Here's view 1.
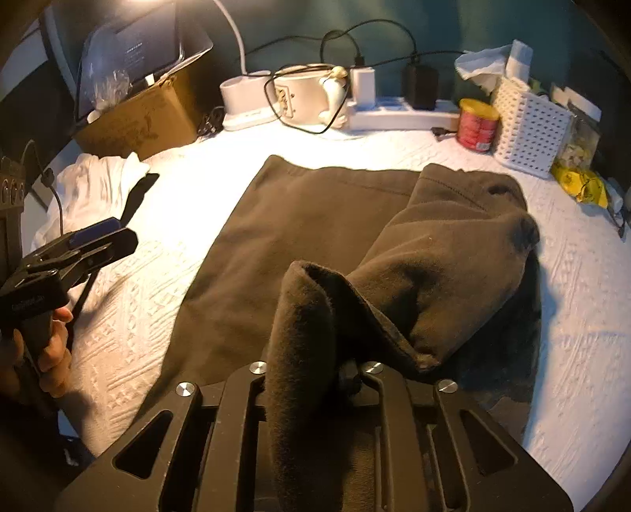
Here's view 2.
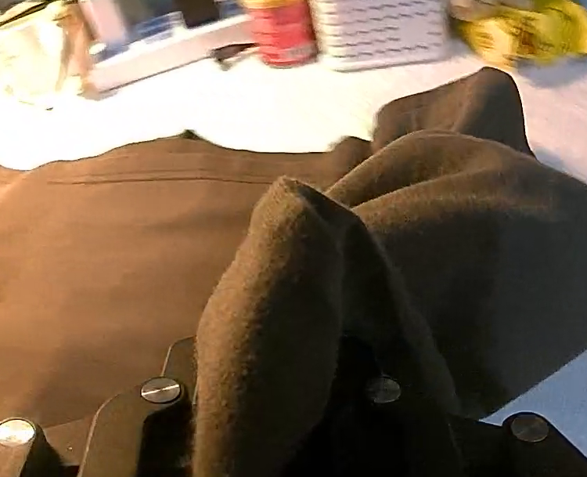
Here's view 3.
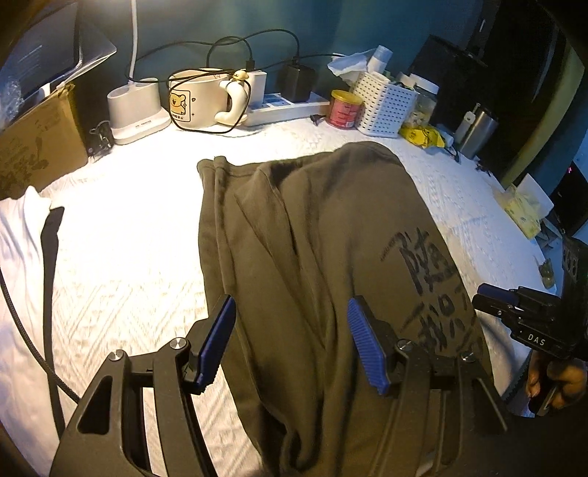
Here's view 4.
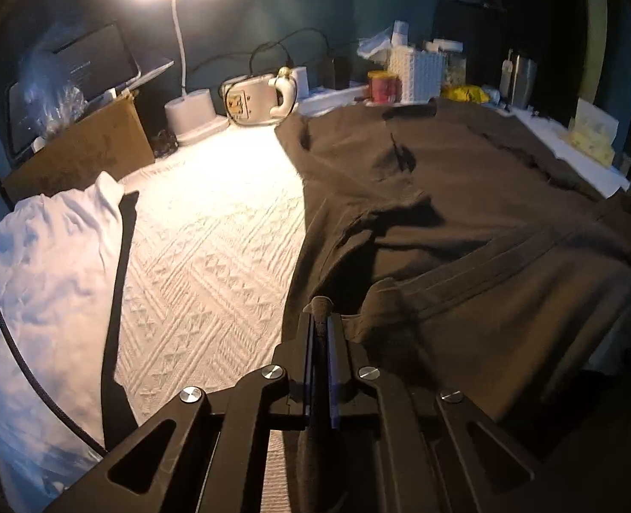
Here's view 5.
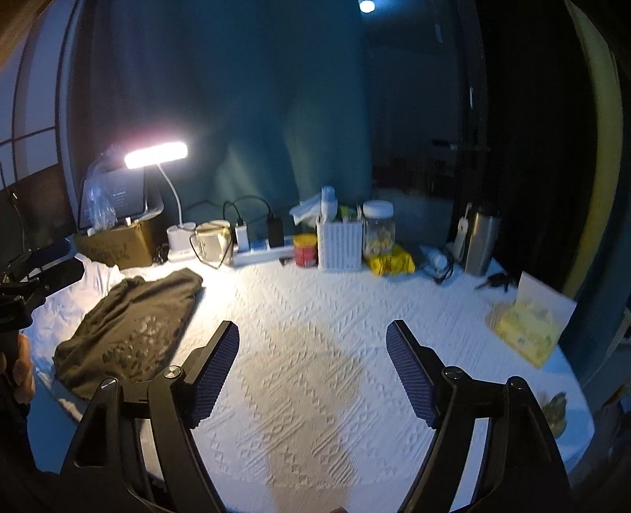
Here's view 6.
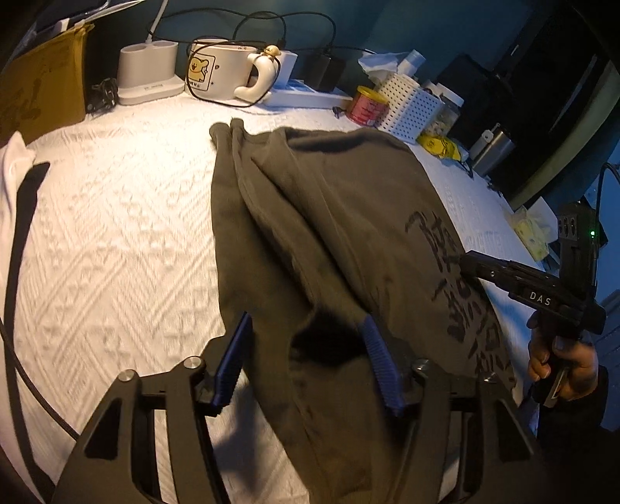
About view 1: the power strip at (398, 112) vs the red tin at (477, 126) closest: the red tin
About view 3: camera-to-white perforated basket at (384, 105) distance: 31.4 cm
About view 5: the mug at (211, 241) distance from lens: 56.8 cm
